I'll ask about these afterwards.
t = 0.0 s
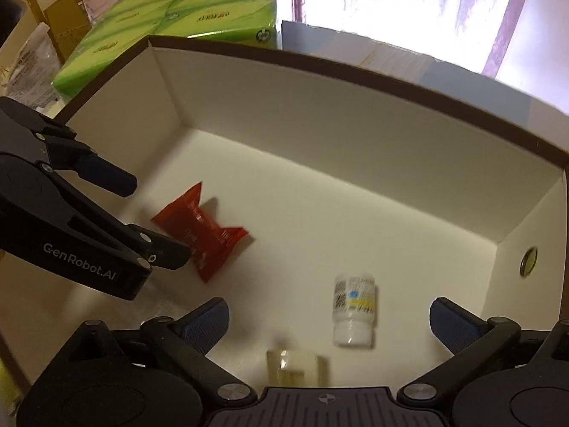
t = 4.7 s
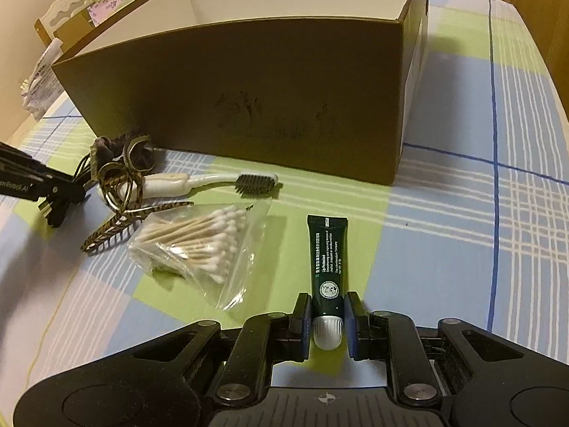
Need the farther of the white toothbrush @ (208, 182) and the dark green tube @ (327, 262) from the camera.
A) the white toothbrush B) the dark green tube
A
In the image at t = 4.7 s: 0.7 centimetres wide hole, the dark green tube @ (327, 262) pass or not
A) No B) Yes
A
